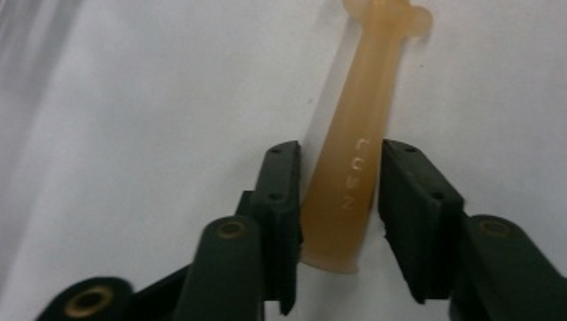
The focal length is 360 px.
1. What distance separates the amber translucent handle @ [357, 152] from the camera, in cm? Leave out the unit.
8.9
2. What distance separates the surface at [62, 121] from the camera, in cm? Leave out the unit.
12.1
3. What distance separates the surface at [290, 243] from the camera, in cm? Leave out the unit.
7.1
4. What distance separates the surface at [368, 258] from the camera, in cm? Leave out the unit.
10.9
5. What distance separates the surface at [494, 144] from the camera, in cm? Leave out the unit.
10.5
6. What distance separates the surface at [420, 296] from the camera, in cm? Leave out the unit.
7.4
